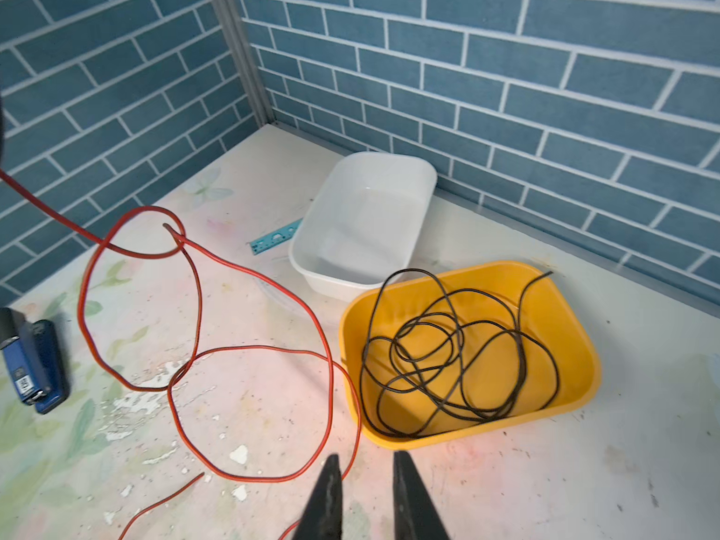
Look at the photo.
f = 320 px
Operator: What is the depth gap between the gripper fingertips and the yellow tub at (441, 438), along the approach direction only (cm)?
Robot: 13.0 cm
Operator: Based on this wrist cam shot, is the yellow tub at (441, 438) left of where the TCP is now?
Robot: no
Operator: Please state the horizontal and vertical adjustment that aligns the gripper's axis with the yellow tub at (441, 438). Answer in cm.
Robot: 7.1 cm to the right; 14.8 cm down
